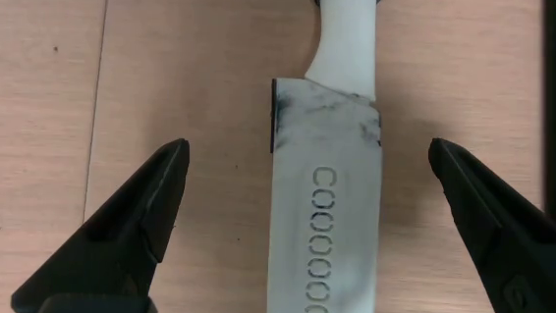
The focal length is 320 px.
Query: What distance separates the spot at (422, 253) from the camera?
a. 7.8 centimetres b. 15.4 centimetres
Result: b
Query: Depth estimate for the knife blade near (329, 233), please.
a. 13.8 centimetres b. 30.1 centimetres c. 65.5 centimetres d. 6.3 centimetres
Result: a
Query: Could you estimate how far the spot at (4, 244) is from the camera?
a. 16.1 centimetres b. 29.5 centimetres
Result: a
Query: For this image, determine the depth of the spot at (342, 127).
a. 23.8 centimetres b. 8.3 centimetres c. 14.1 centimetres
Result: c
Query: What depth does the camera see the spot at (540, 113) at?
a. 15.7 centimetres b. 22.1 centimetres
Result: a
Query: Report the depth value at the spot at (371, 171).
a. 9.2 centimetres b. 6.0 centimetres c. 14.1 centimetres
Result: c
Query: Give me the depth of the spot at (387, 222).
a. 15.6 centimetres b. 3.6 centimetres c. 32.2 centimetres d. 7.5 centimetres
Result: a
